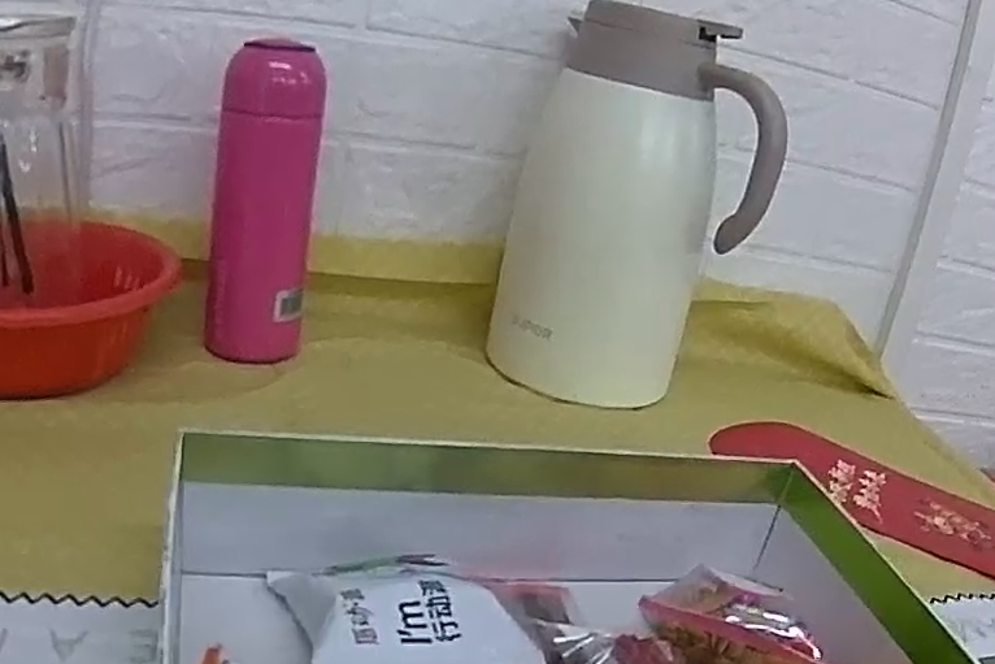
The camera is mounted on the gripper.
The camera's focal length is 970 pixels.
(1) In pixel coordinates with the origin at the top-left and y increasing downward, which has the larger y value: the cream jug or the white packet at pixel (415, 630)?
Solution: The white packet.
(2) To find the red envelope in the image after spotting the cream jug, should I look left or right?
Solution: Right.
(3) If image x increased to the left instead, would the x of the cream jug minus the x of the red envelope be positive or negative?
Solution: Positive.
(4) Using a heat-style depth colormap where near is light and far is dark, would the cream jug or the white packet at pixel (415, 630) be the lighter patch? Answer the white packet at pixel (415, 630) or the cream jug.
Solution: The white packet.
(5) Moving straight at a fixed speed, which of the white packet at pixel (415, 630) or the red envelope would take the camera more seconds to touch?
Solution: The red envelope.
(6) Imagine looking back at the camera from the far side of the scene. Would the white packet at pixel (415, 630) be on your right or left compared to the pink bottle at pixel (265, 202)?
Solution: Left.
